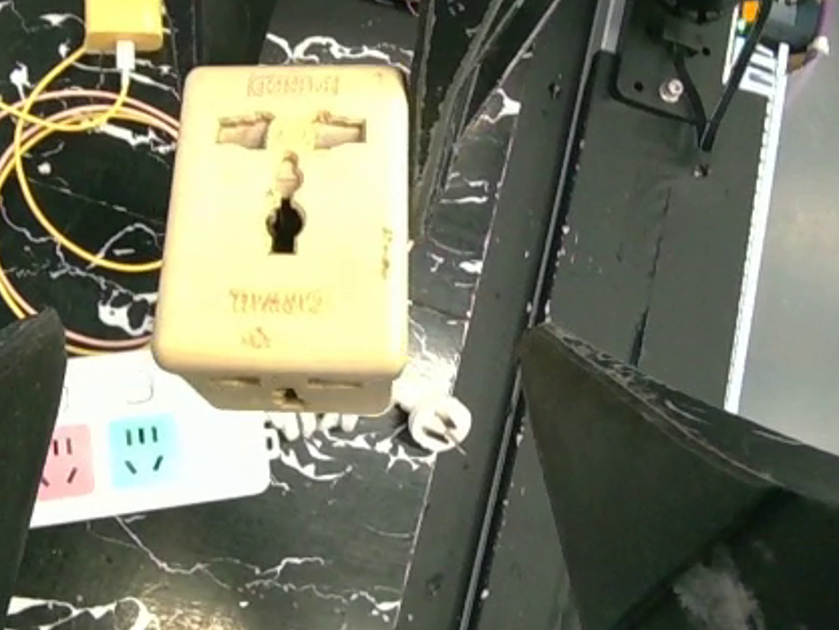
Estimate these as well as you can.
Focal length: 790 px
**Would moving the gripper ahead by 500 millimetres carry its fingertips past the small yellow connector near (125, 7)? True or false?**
true

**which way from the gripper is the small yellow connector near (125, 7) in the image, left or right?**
left

